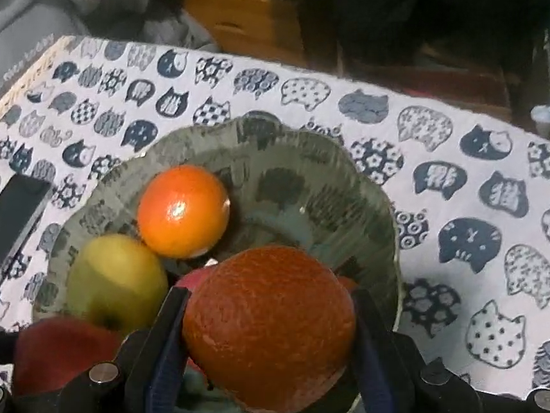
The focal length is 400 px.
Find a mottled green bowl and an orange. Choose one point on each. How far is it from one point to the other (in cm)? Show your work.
Mottled green bowl: pixel (298, 189), depth ≈ 29.7 cm
Orange: pixel (183, 206), depth ≈ 25.1 cm
Gap in the image plane ≈ 7.7 cm
Depth gap = 29.7 − 25.1 = 4.6 cm
Straight-line distance = √(gap in the image plane² + depth gap²) = √(7.7² + 4.6²) = 9.0 cm
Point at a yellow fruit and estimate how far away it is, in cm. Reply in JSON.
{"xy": [116, 279], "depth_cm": 23.2}
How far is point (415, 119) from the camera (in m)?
0.287
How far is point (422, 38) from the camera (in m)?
0.683
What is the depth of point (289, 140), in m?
0.311
